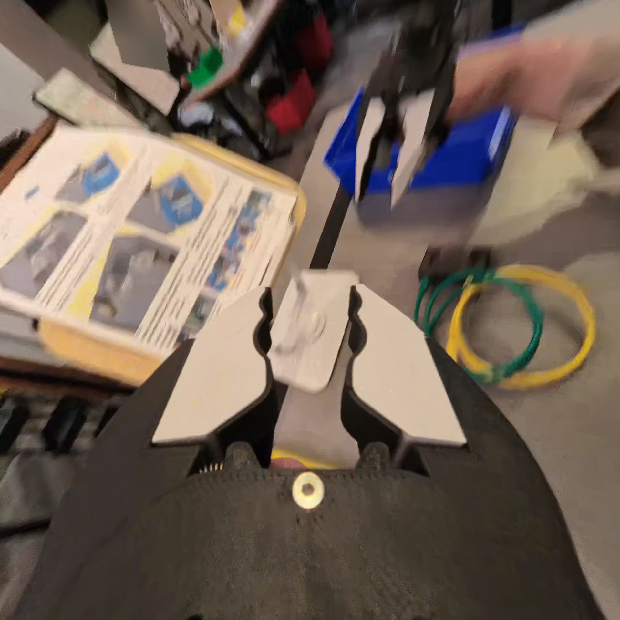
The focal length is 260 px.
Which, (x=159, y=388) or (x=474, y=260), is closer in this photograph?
(x=159, y=388)

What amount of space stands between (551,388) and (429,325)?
143 mm

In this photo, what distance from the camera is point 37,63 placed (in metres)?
4.014

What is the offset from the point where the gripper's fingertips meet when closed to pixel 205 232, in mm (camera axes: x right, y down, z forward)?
(-142, -94, 211)

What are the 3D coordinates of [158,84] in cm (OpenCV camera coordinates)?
(-74.8, -111.7, 128.6)

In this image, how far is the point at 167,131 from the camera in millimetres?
4233

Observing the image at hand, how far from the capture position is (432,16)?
0.769 feet

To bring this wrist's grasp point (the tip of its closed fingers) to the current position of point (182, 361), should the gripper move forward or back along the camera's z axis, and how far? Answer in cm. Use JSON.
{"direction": "back", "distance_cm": 6.0}

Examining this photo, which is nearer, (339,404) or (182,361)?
(182,361)

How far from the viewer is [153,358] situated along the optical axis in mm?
310

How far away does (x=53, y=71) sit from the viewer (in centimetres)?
401.3

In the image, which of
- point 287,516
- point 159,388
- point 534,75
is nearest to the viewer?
point 287,516

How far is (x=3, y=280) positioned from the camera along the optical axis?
31.4 centimetres

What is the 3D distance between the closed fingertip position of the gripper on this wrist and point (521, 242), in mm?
376

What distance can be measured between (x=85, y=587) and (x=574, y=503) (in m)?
0.378

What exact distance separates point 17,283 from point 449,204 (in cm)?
62.2

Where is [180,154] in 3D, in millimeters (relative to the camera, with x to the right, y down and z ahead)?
(-184, -221, 371)

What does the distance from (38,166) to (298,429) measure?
0.568 metres

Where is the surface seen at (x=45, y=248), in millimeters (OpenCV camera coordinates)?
(-330, -77, 324)

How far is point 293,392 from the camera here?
1.504 ft

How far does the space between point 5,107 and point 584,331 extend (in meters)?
4.998

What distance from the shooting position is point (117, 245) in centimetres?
32.8

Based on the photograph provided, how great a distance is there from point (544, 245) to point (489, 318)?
0.400 feet

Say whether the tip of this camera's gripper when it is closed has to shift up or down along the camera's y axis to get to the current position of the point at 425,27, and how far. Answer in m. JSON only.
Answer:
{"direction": "up", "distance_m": 0.258}

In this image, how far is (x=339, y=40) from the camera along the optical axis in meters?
2.852

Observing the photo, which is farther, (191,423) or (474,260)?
(474,260)

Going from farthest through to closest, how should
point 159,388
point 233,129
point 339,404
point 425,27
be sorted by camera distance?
1. point 233,129
2. point 339,404
3. point 425,27
4. point 159,388
